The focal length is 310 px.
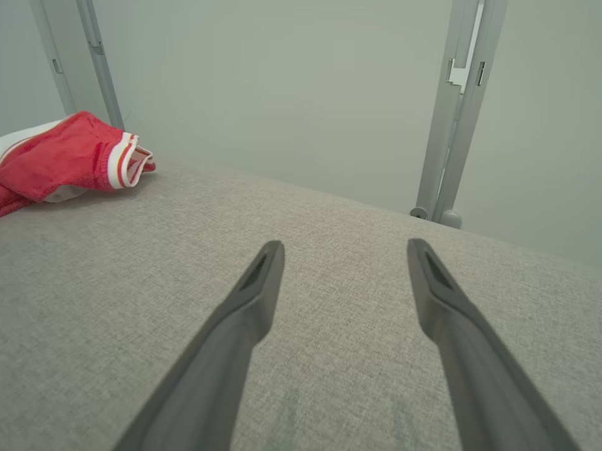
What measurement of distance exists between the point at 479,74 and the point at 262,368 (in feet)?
1.640

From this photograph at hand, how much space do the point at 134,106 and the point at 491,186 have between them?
3.047 feet

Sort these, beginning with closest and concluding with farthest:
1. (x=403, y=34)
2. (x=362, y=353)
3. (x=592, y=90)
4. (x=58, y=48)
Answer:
(x=362, y=353) → (x=592, y=90) → (x=403, y=34) → (x=58, y=48)

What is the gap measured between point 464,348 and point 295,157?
63.5cm

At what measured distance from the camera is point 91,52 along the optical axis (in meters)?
0.875

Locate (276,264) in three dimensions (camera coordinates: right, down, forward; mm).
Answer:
(-8, 13, 102)

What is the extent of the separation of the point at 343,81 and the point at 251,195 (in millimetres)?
341

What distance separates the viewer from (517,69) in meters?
0.405

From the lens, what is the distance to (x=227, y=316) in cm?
8.0

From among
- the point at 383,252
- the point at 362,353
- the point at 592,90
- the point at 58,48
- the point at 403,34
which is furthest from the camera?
the point at 58,48

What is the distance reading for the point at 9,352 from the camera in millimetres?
163

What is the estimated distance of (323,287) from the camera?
19.9cm

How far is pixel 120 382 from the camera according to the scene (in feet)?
0.485

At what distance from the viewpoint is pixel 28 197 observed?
282mm

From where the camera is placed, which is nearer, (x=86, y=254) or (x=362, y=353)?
(x=362, y=353)

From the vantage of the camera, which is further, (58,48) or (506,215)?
(58,48)

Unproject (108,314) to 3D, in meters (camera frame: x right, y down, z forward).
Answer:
(-0.108, 0.050, 0.184)

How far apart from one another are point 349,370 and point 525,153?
47.3cm

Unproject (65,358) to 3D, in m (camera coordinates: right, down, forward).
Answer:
(-0.116, 0.066, 0.160)

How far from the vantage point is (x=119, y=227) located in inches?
10.41

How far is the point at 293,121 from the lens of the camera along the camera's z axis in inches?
25.07

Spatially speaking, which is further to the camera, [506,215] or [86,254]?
[506,215]

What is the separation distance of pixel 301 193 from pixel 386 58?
316 mm
